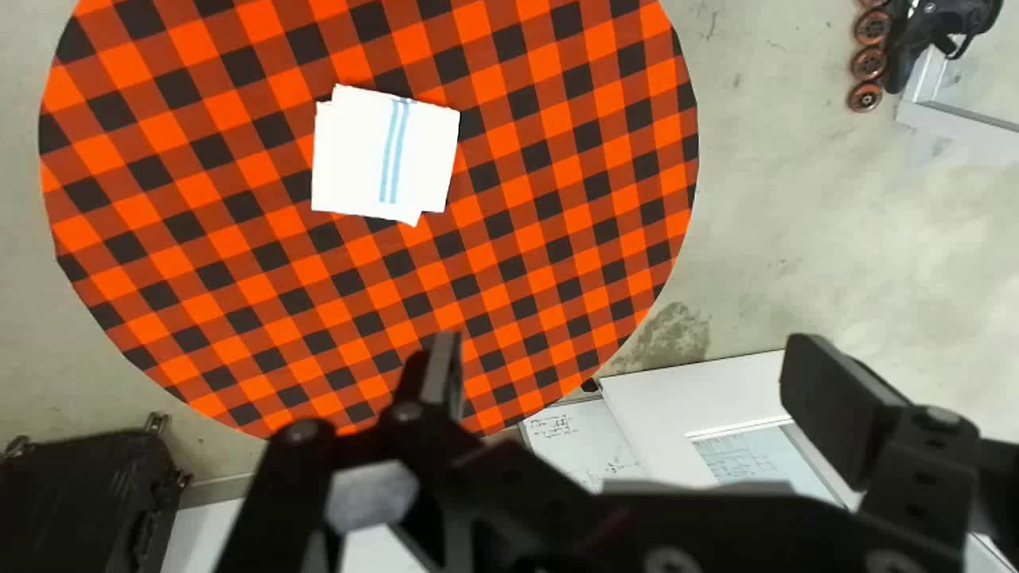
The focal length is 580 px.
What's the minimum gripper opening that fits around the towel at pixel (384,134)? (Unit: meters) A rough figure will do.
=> 0.18 m or so.
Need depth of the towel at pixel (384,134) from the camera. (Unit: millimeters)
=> It's 768 mm away.
